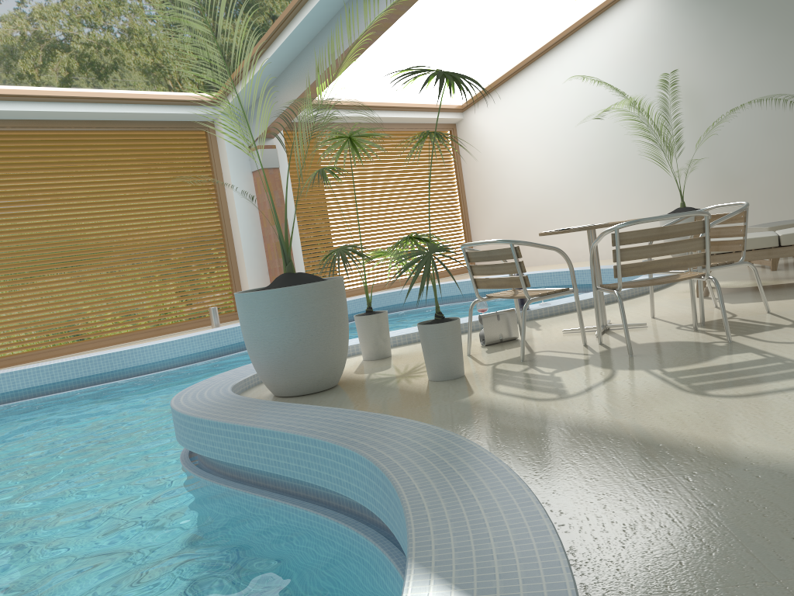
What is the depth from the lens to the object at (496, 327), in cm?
484.8
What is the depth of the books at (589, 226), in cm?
460.6
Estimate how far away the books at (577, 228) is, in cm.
468.5
